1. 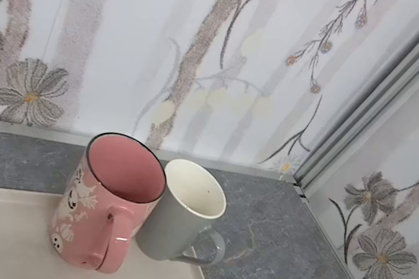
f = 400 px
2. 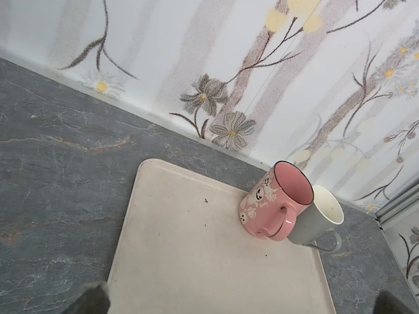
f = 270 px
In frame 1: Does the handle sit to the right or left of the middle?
Left
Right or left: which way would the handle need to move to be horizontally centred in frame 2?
Left
